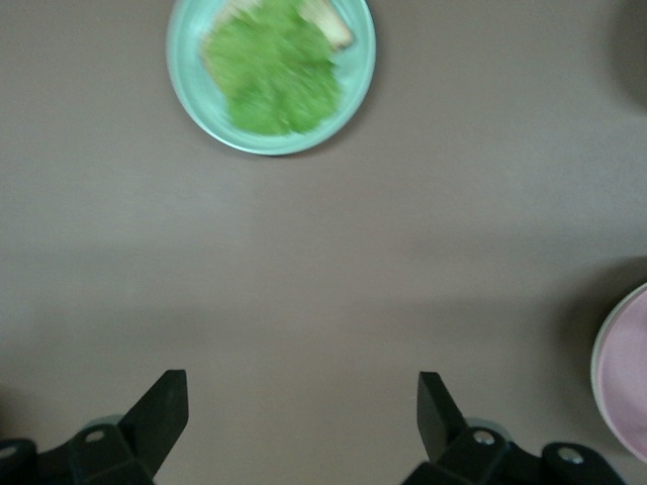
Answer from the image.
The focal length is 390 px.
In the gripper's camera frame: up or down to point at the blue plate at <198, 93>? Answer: Up.
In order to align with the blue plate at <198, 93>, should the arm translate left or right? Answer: Left.
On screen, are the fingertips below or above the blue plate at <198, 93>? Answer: Below.
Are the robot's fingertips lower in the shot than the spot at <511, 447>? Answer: No.
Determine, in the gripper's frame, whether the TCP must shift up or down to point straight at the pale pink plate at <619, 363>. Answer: Down.
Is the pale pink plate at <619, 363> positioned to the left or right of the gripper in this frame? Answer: Right.
